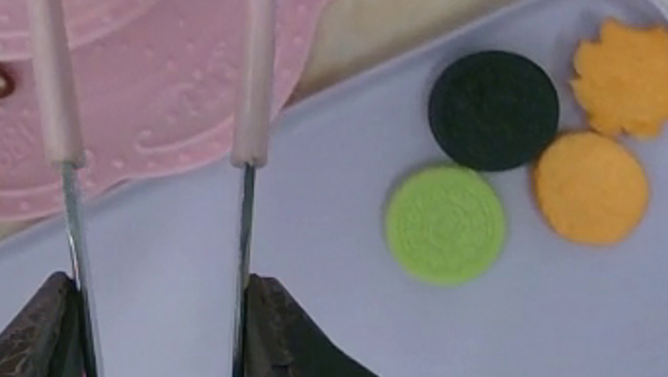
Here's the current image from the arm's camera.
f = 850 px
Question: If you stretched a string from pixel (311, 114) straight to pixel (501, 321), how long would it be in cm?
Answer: 10.7 cm

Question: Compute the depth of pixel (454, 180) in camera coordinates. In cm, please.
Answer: 32.7 cm

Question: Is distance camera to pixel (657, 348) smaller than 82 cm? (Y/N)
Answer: Y

